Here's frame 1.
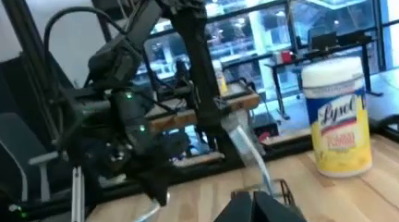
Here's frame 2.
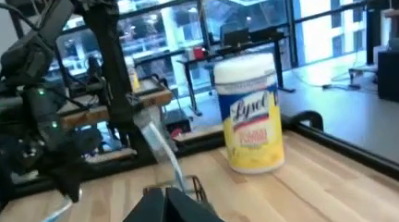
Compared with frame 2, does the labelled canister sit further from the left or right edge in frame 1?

left

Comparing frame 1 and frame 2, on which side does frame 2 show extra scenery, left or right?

right

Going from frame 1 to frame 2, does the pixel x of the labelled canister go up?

no

